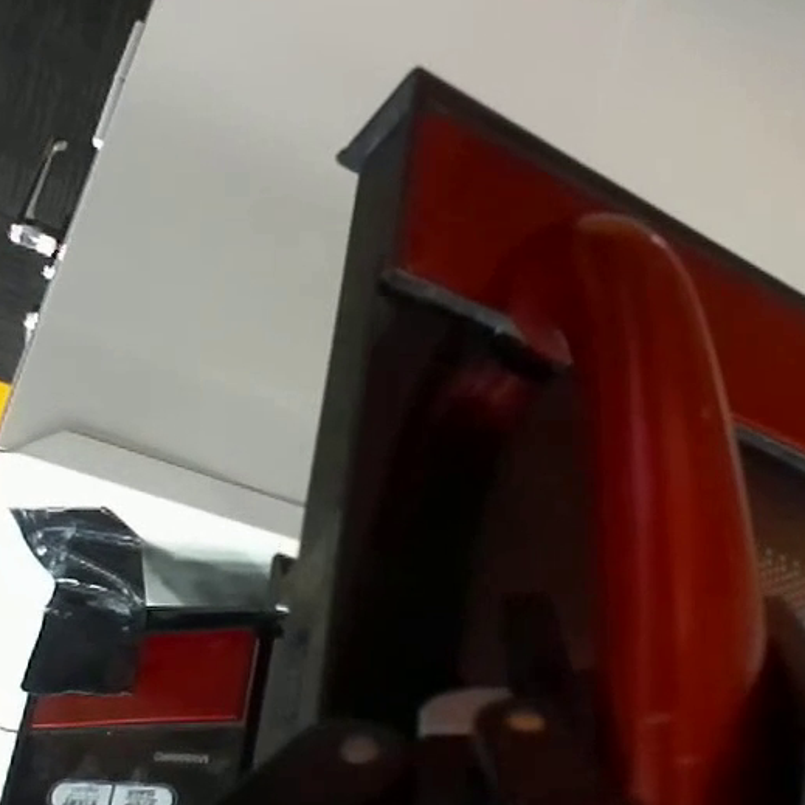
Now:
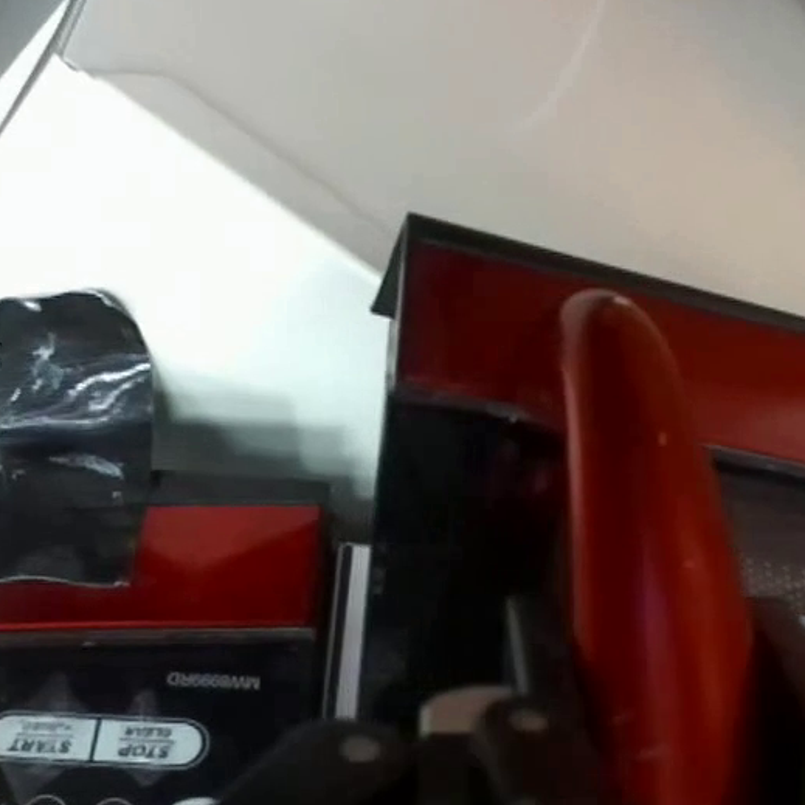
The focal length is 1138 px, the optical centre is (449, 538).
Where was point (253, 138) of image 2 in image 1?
[135, 440]
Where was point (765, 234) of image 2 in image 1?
hidden
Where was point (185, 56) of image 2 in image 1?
[84, 401]
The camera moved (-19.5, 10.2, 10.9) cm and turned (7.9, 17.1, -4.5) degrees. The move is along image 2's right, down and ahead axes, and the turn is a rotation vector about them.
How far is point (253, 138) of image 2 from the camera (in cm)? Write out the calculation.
In image 1: (135, 440)
Lens distortion: small
With the camera's turn undone = (135, 440) rotated by (-7.9, -17.1, 4.5) degrees = (-270, 553)
Parallax in x = -270 - 253 = -523 px
Pixels from centre = -270 - 449 = -719 px
Depth = (focal length · move right - pixels from centre · move ahead) / parallax = (1138 · (-19.5) - (-719) · 10.9) / (-523) = (-22191 - (-7837.1)) / (-523) = -14353.9 / (-523) = 27.4 cm
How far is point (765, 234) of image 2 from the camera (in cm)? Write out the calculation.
In image 1: hidden, so can't triangulate
Estimated depth ≈ 55.8 cm
